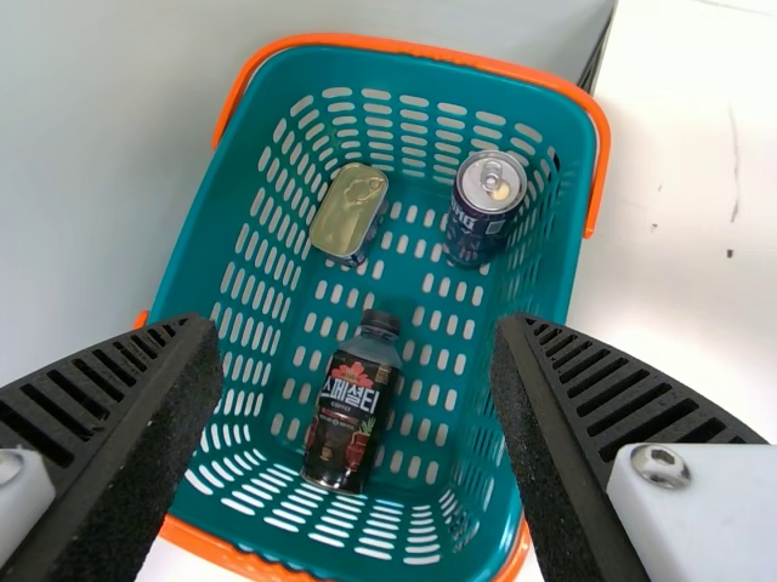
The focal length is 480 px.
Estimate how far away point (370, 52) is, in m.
0.372
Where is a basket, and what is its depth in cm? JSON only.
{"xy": [182, 273], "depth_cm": 31.5}
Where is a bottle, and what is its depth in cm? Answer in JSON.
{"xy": [352, 406], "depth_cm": 41.3}
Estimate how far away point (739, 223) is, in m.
0.359
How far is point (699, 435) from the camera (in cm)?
7.7
